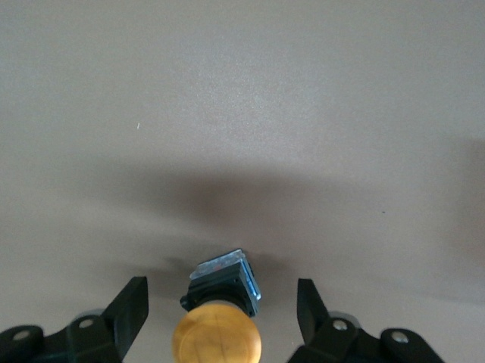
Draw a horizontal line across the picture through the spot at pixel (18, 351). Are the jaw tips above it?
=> Yes.
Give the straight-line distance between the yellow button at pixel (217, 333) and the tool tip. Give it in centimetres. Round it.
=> From the end effector fingertips to the yellow button at pixel (217, 333) it is 5 cm.
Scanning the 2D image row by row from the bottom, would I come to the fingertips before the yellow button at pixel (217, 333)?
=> No.
